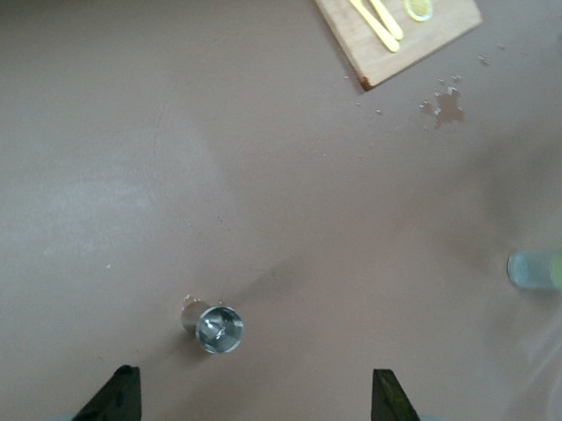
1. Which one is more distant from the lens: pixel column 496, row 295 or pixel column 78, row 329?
Pixel column 496, row 295.
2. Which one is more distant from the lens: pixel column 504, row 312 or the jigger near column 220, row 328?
Pixel column 504, row 312.
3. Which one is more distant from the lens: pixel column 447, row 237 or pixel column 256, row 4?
Pixel column 447, row 237.
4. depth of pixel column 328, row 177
Around 60.0 cm.
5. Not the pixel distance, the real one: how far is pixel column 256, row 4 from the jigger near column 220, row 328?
Around 46.6 cm.
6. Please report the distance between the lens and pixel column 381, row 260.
Around 62.0 cm.
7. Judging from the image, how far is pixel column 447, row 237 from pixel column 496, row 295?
Around 15.6 cm.
